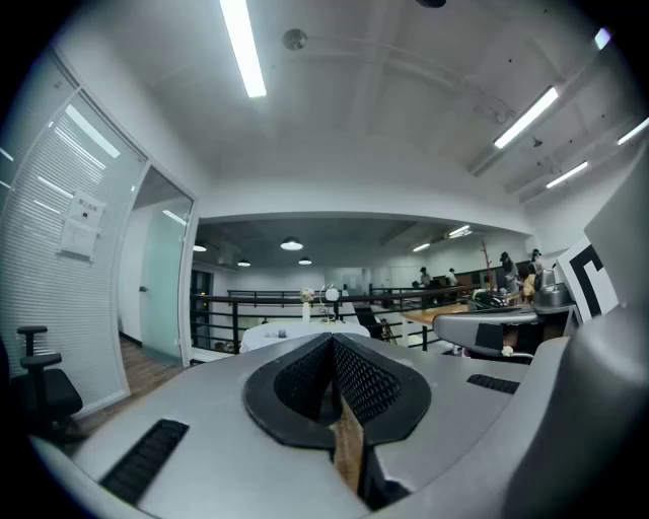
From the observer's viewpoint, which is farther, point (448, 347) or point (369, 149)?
point (369, 149)

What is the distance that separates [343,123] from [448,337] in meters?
3.03

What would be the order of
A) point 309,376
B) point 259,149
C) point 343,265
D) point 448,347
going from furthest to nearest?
1. point 343,265
2. point 259,149
3. point 448,347
4. point 309,376

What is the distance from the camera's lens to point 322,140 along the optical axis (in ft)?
7.26

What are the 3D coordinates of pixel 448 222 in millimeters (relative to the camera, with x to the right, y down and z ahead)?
(2084, -638, 2243)

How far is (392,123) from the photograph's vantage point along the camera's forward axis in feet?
6.55

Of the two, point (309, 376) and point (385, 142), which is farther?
point (385, 142)

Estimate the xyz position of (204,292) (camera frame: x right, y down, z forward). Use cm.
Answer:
(-499.3, 134.4, 512.1)

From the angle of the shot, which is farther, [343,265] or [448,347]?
[343,265]

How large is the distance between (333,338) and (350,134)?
10.419 feet

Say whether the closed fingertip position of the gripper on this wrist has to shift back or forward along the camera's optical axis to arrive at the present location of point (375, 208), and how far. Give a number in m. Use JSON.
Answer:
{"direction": "forward", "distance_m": 1.960}

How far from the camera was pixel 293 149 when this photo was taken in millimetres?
2173

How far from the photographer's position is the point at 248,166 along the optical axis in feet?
6.90

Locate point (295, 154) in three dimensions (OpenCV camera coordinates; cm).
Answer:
(-53.2, -168.1, 216.4)

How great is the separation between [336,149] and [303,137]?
0.61 meters

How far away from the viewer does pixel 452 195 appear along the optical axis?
88.69 inches

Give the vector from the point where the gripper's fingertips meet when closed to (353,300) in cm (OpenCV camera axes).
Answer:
(29.8, 46.3, 174.9)

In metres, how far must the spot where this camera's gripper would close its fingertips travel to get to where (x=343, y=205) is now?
2.11

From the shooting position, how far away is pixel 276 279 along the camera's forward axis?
6027 millimetres

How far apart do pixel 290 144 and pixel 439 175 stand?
2.73m

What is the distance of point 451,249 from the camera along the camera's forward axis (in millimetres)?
4993

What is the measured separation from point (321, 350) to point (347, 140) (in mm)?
3027

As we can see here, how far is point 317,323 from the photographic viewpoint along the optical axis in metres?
1.42

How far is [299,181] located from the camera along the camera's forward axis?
209.3 cm

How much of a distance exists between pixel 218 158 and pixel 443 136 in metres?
4.13

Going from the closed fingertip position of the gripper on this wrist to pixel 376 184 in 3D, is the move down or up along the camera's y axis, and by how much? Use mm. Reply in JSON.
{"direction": "up", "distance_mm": 1181}

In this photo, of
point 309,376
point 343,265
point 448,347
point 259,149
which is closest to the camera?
point 309,376
